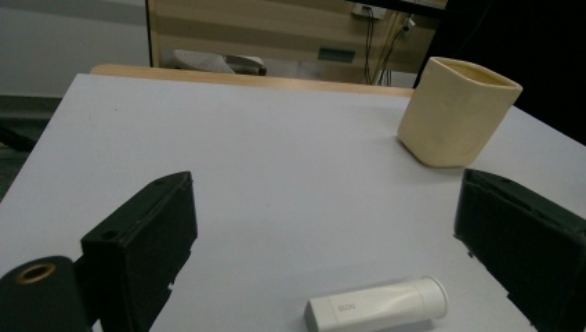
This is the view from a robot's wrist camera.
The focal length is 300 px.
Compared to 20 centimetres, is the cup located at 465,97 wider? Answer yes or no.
No.
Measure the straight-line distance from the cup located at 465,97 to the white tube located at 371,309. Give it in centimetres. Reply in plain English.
Roughly 23.7 centimetres in a straight line.
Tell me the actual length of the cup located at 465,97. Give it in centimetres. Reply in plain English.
Maybe 14.0 centimetres.
